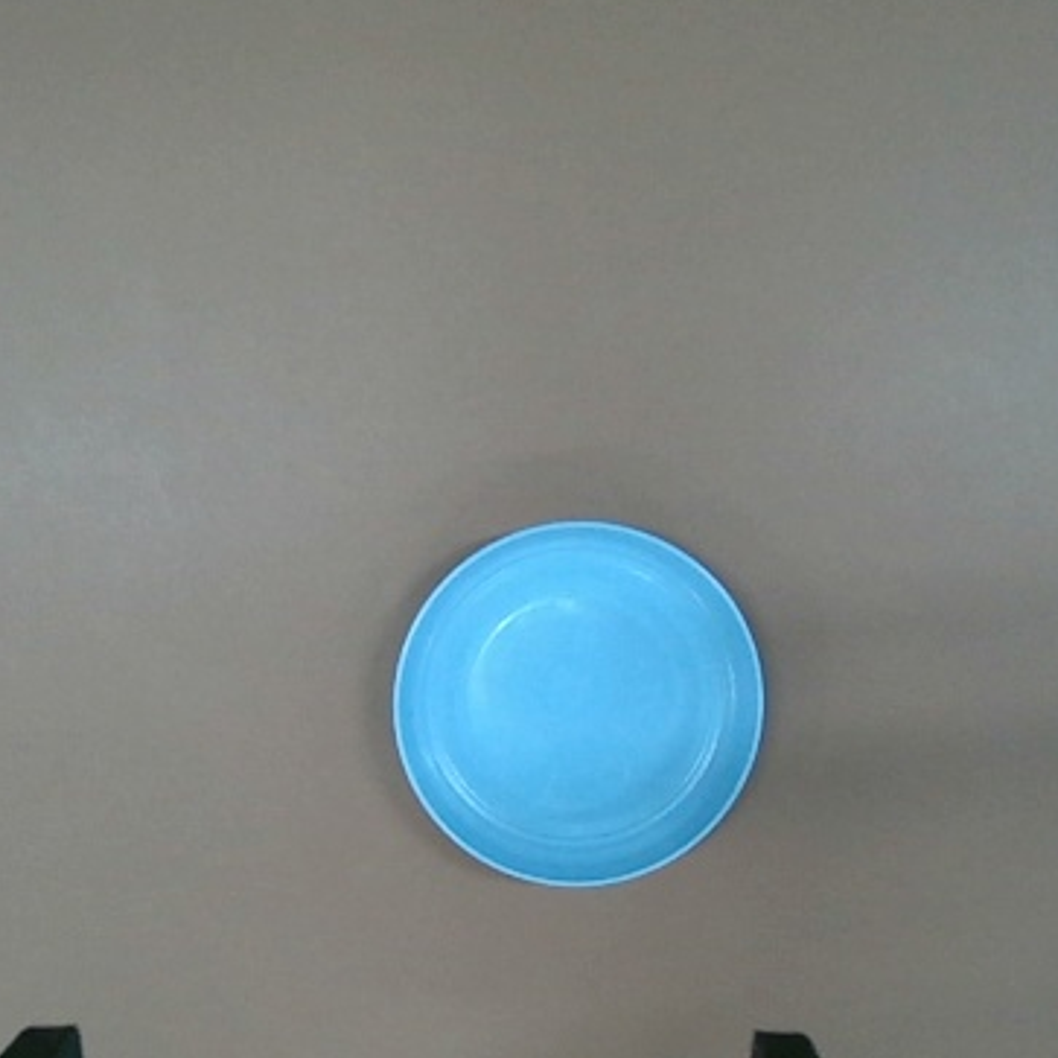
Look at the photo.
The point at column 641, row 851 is 2.2 centimeters above the tabletop.
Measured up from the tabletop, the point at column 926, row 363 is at 0.0 centimeters.
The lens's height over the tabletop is 62.7 centimeters.
